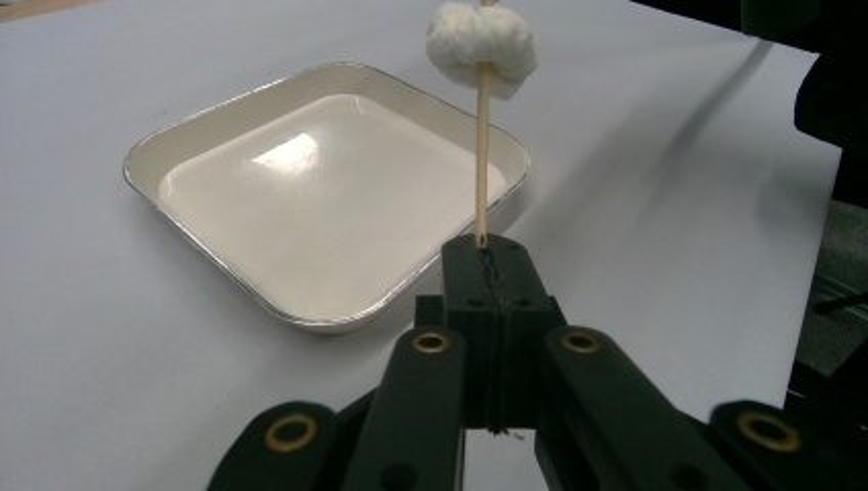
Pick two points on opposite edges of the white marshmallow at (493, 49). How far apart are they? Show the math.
Actual size ≈ 3.4 cm
Endpoints: (431, 28), (535, 64)
Apparent size = √((535 - 431)² + (64 - 28)²) = 110 px
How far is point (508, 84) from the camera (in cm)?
14.7
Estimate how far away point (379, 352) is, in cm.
16.3
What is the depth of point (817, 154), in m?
0.281
